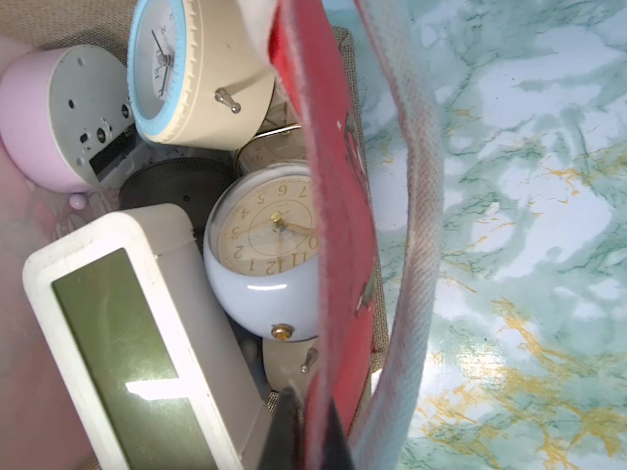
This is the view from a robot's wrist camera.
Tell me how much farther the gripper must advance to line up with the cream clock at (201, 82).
about 0.12 meters

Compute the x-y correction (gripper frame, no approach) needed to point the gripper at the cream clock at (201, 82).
left by 0.04 meters and up by 0.06 meters

